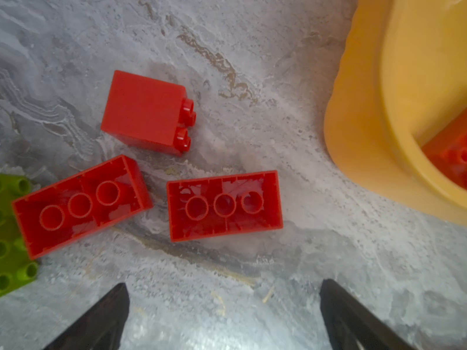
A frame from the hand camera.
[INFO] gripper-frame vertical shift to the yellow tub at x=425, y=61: 95 mm up
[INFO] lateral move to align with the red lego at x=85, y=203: 81 mm to the left
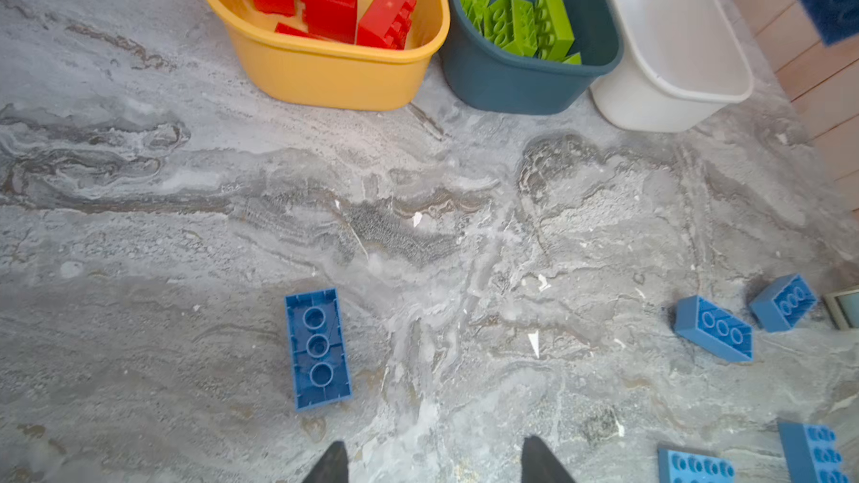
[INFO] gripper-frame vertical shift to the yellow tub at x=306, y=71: 103 mm up
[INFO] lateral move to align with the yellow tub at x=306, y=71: 89 mm to the left
